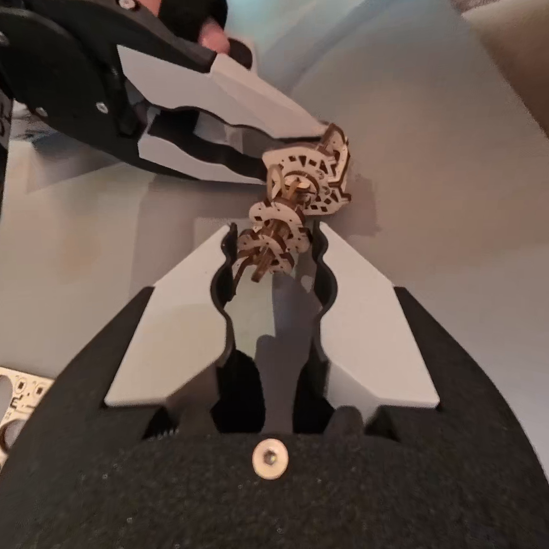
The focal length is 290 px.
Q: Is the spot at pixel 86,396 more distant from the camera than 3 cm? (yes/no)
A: Yes.
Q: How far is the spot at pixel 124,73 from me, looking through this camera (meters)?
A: 0.133 m.
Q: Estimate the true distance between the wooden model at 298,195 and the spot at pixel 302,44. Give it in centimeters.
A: 21.2 cm.
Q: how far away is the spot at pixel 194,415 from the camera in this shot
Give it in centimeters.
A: 6.1 cm.
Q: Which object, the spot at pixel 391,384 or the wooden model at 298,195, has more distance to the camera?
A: The wooden model at 298,195.
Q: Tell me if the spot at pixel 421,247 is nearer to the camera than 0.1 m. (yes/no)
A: No.
